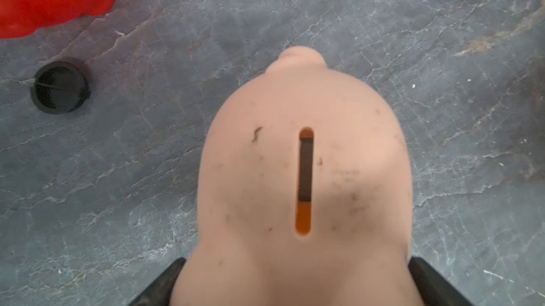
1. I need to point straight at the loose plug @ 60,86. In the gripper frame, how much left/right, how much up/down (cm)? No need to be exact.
You'd move 17cm left and 3cm up.
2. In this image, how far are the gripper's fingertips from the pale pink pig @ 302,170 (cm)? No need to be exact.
Close to 4cm.
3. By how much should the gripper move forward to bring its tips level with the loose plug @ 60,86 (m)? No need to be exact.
Around 0.11m to go.
